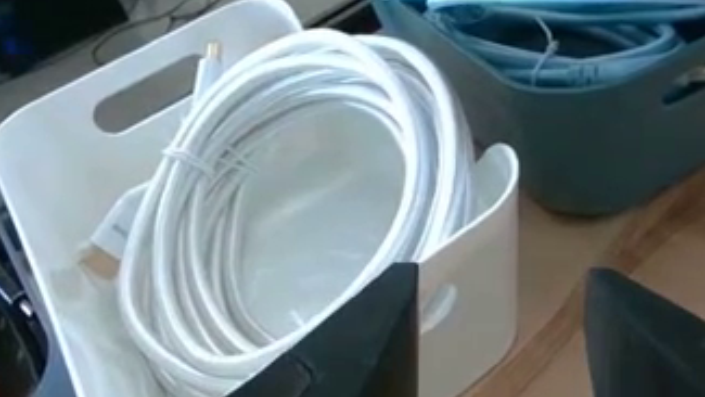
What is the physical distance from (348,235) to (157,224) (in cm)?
8.0

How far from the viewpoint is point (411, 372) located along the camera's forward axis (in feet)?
0.31

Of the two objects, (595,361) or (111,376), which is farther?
(111,376)

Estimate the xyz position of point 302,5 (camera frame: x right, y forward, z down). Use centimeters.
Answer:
(-16.9, 249.0, -68.1)

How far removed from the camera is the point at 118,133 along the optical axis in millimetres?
339

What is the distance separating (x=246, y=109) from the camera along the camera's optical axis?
296mm

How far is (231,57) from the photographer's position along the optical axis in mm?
338

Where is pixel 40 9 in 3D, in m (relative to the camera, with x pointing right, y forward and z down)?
(-1.093, 2.602, -0.671)

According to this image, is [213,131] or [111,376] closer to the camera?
[111,376]

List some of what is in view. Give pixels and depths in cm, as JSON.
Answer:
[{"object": "white plastic bin", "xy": [63, 150], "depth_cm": 32.4}]

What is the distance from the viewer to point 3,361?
25.1 cm

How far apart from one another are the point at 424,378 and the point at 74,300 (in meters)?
0.12

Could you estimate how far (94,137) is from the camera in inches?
13.04

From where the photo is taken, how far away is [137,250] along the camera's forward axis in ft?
0.96

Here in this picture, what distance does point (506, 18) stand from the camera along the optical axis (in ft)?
0.87

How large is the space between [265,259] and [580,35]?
0.17m

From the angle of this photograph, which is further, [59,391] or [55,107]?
[55,107]

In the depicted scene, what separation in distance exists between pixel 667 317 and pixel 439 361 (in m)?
0.15
